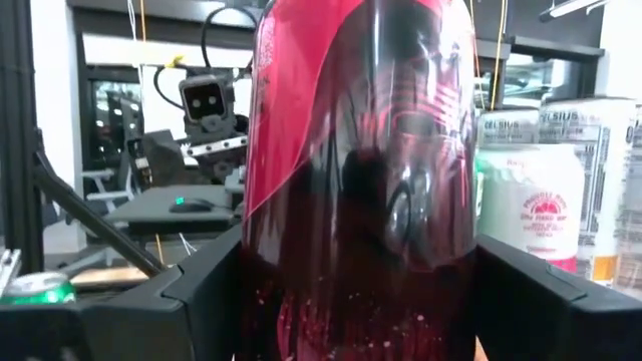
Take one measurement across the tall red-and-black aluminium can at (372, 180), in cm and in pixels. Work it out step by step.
Actual size ~ 5.5 cm
Opposite edges: (247, 180), (471, 180)
Apparent size = 471 - 247 = 224 px
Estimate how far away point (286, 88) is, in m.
0.075
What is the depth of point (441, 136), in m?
0.074
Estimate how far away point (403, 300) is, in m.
0.070
